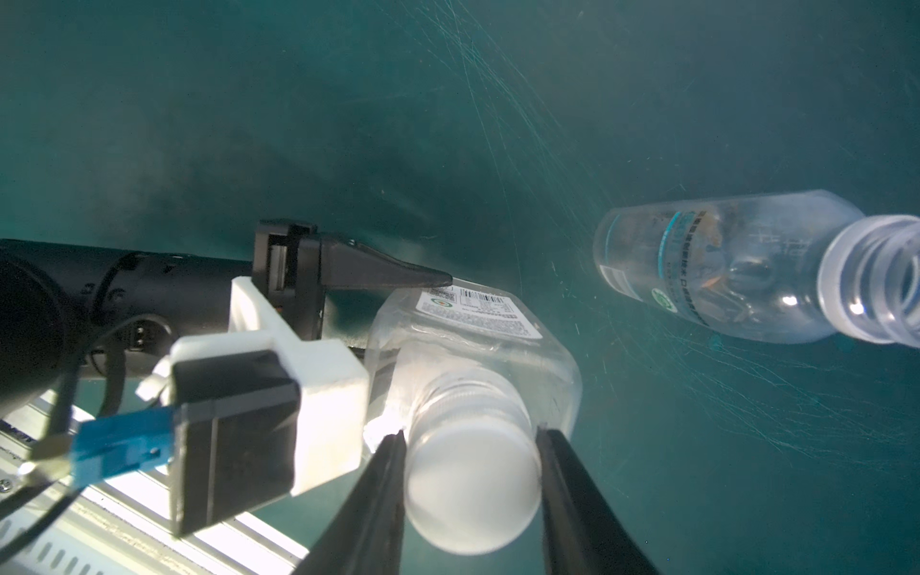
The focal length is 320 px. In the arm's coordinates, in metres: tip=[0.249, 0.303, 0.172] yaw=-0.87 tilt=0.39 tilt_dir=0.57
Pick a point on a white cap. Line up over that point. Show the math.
White cap: at (473, 498)
Where the gripper would land: (462, 453)
Gap right in the picture ≈ 0.003 m
Gap up in the picture ≈ -0.005 m
Picture right, in the arm's axes = (cos(yaw), sin(yaw)) = (cos(-0.87), sin(-0.87)) = (0.645, -0.764)
Picture up, in the arm's axes = (-sin(yaw), cos(yaw)) = (0.764, 0.645)
Move = gap right × picture right + gap up × picture up = 0.003 × (0.645, -0.764) + (-0.005) × (0.764, 0.645) = (-0.002, -0.006) m
Goal = tip + move = (0.249, 0.303) + (-0.002, -0.006) = (0.247, 0.297) m
Distance to move = √((-0.002)² + (-0.006)²) = 0.006 m
Lined up already (within 0.02 m)? 0.006 < 0.02, so yes
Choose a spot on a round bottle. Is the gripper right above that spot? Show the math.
Round bottle: at (721, 279)
Where the gripper would land: (462, 453)
Gap right in the picture ≈ 0.120 m
Gap up in the picture ≈ 0.043 m
Picture right, in the arm's axes = (cos(yaw), sin(yaw)) = (cos(-0.87), sin(-0.87)) = (0.645, -0.764)
Picture up, in the arm's axes = (-sin(yaw), cos(yaw)) = (0.764, 0.645)
Move = gap right × picture right + gap up × picture up = 0.120 × (0.645, -0.764) + 0.043 × (0.764, 0.645) = (0.110, -0.064) m
Goal = tip + move = (0.249, 0.303) + (0.110, -0.064) = (0.359, 0.239) m
Distance to move = √(0.110² + (-0.064)²) = 0.127 m
Lined up (within 0.02 m)? 0.127 ≥ 0.02, so no
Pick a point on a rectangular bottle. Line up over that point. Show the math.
Rectangular bottle: at (478, 322)
Where the gripper would land: (462, 453)
Gap right in the picture ≈ 0.010 m
Gap up in the picture ≈ 0.024 m
Picture right, in the arm's axes = (cos(yaw), sin(yaw)) = (cos(-0.87), sin(-0.87)) = (0.645, -0.764)
Picture up, in the arm's axes = (-sin(yaw), cos(yaw)) = (0.764, 0.645)
Move = gap right × picture right + gap up × picture up = 0.010 × (0.645, -0.764) + 0.024 × (0.764, 0.645) = (0.025, 0.008) m
Goal = tip + move = (0.249, 0.303) + (0.025, 0.008) = (0.274, 0.311) m
Distance to move = √(0.025² + 0.008²) = 0.026 m
Lined up already (within 0.02 m)? 0.026 ≥ 0.02, so no
